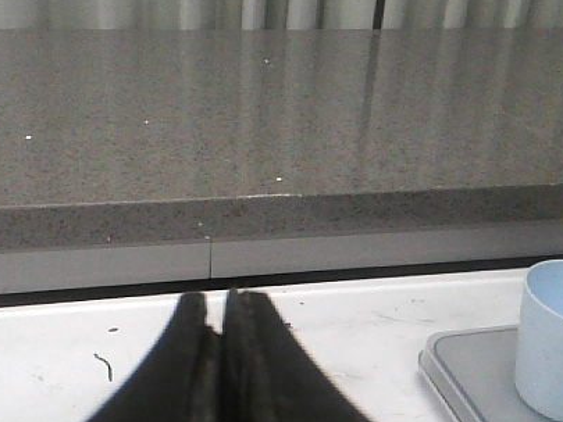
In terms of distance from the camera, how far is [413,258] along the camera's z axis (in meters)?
0.67

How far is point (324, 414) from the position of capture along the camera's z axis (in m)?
0.08

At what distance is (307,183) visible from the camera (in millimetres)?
613

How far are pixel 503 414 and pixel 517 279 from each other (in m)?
0.24

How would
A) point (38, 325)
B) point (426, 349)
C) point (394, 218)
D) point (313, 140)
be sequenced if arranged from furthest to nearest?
point (313, 140), point (394, 218), point (38, 325), point (426, 349)

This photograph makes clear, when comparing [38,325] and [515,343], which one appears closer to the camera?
[515,343]

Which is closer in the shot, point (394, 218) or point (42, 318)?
point (42, 318)

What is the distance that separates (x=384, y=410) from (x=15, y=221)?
320 mm

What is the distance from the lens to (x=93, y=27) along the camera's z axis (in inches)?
43.44

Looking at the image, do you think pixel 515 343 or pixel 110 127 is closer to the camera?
pixel 515 343

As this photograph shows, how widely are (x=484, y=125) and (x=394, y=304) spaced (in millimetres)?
270

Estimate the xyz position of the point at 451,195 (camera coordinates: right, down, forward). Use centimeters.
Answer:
(15.1, -1.5, 62.8)

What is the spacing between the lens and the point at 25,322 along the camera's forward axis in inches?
21.92

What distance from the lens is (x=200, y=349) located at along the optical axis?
0.10 metres

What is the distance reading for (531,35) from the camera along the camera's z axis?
121.1cm

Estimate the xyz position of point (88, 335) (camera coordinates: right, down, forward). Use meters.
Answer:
(-0.157, 0.101, 0.550)

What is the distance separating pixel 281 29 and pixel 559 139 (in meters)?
0.56

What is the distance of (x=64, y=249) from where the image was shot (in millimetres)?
567

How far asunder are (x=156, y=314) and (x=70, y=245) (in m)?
0.09

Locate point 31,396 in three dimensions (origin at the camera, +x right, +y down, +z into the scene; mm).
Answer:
(-180, 133, 485)

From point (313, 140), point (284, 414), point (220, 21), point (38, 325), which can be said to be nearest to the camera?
point (284, 414)

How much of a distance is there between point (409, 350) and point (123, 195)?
0.27 metres

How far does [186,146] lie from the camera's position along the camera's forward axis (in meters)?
0.67
